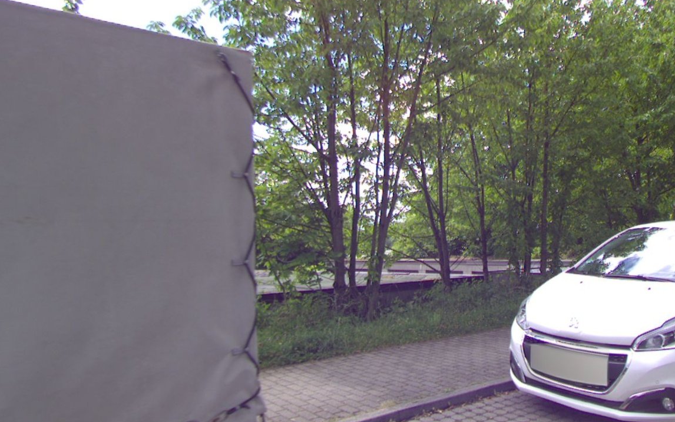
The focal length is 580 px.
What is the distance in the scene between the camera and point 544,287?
484cm

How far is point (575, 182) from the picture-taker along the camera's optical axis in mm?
11408

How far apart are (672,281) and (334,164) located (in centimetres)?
675

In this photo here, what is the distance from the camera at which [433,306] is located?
9871 mm

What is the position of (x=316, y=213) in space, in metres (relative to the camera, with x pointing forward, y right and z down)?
(8.62, -0.28, 0.04)

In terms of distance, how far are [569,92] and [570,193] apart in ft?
11.7

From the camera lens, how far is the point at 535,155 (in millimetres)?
10652

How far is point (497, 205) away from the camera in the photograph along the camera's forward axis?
1183cm

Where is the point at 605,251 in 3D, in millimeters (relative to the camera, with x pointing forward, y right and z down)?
(5274, 2537, 367)

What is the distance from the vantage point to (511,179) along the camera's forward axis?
10603mm

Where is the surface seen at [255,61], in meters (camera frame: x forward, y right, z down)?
(2.19, -0.29, -0.52)

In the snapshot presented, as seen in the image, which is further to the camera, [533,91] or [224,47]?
[533,91]

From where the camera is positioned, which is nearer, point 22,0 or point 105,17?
point 22,0

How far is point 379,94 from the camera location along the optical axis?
8656mm

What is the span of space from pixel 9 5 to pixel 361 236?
9264mm

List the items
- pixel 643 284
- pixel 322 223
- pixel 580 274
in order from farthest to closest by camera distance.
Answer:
1. pixel 322 223
2. pixel 580 274
3. pixel 643 284

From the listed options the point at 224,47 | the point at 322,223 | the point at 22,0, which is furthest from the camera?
the point at 322,223

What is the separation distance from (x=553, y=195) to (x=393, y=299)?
12.4 ft

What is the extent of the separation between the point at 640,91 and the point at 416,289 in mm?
6504

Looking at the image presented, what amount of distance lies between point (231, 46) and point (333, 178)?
769cm

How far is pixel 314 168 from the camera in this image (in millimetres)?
9870

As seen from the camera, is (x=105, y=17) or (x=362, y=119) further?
(x=362, y=119)

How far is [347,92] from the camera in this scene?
387 inches
